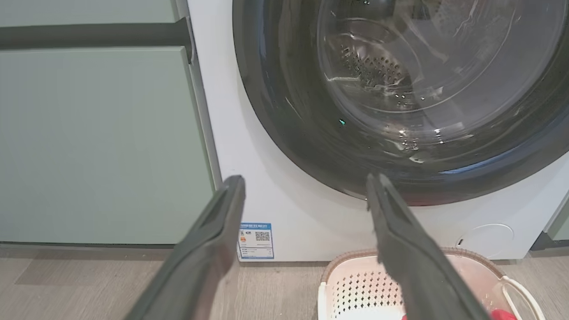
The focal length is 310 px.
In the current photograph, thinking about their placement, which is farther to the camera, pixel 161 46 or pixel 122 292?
pixel 122 292

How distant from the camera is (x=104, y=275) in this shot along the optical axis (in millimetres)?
726

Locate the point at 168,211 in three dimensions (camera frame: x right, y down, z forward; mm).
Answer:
(-208, 92, 589)

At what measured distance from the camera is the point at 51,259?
0.775 meters

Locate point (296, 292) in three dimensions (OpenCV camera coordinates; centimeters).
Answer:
(2.5, 26.4, 63.6)

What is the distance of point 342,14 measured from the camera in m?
0.378

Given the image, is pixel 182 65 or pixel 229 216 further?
pixel 182 65

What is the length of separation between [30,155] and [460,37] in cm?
67.0

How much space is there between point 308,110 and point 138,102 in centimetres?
23.7

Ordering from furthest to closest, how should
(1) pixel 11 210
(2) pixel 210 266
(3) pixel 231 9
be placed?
1. (1) pixel 11 210
2. (3) pixel 231 9
3. (2) pixel 210 266

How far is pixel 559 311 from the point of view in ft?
1.810

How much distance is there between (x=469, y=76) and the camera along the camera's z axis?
0.407m

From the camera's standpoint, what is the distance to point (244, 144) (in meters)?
0.485

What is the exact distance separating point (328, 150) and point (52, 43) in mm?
383

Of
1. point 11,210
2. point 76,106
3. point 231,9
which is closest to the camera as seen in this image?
point 231,9

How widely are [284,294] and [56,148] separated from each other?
472mm

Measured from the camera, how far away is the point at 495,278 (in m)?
0.468

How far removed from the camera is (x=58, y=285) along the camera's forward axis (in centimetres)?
71.8

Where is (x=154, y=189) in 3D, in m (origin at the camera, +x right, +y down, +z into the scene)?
(-0.219, 0.049, 0.556)

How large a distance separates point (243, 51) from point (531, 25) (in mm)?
357

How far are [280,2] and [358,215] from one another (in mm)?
376

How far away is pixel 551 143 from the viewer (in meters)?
0.387

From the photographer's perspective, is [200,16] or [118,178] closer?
[200,16]
